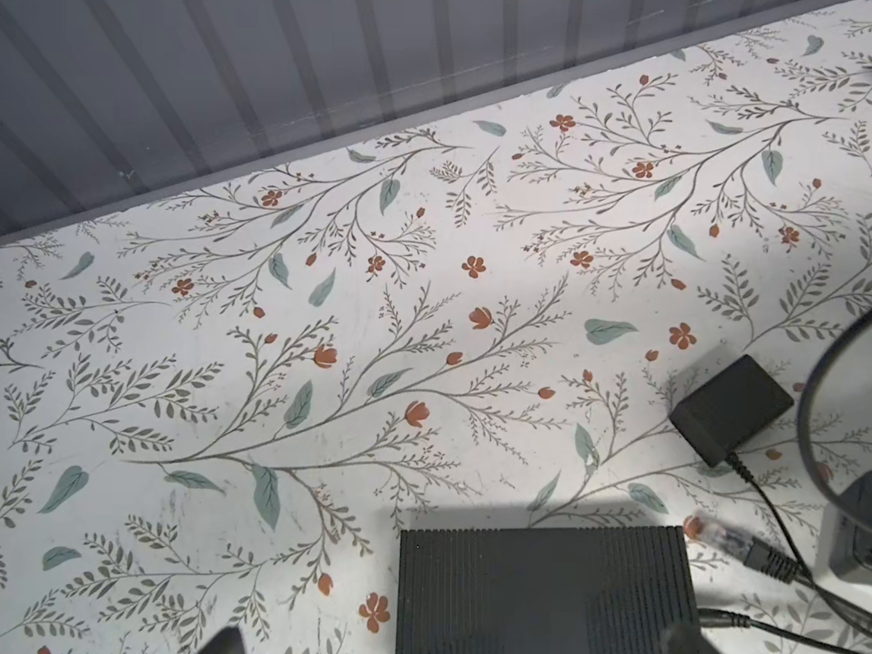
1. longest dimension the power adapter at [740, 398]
5.5 centimetres.
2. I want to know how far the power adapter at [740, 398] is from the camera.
27.6 centimetres.
